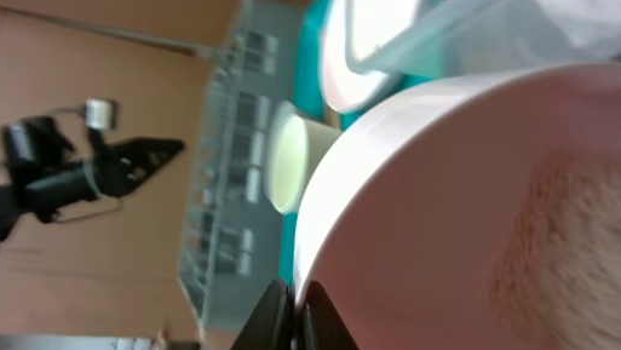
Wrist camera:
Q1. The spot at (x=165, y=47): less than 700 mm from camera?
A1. no

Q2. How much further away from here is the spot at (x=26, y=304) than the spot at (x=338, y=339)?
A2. 900 mm

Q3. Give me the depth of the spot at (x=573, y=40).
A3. 170 mm

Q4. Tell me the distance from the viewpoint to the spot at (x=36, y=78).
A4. 983 mm

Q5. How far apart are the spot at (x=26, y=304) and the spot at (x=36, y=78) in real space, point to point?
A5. 580 mm

